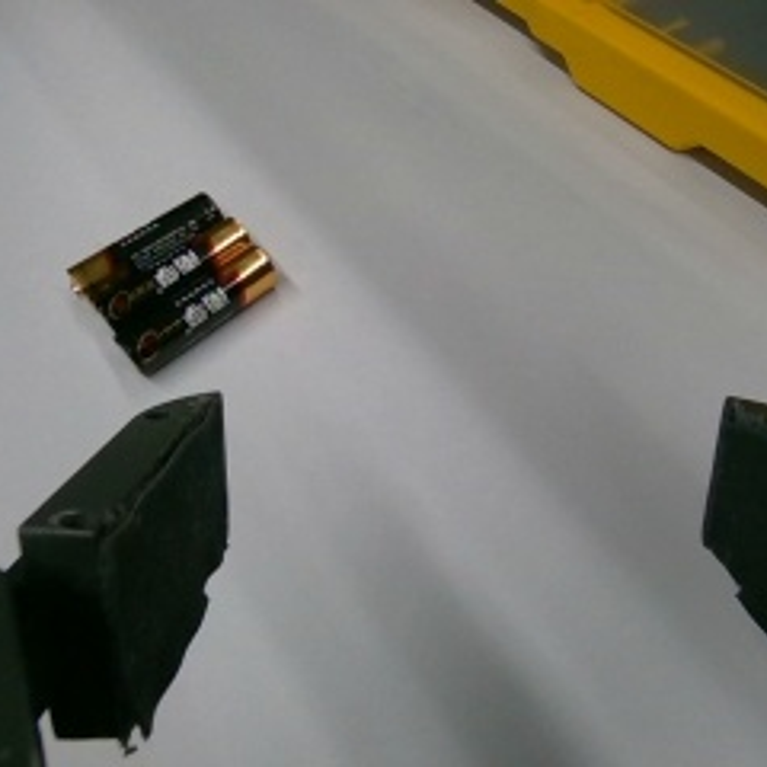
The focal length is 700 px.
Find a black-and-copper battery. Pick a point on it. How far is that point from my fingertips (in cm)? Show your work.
Where the fingertips would meet: pixel (453, 436), depth ≈ 11.2 cm
Black-and-copper battery: pixel (186, 273), depth ≈ 20.6 cm
Ahead = object depth − fingertip depth = 20.6 − 11.2 = 9.4 cm
Right of the fingertips ≈ -7.1 cm
Down from the fingertips ≈ -4.2 cm
Distance = √(ahead² + right² + down²) = √(9.4² + (-7.1)² + (-4.2)²) = 12.5 cm
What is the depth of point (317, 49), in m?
0.28
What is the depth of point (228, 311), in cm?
20.4
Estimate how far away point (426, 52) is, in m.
0.27
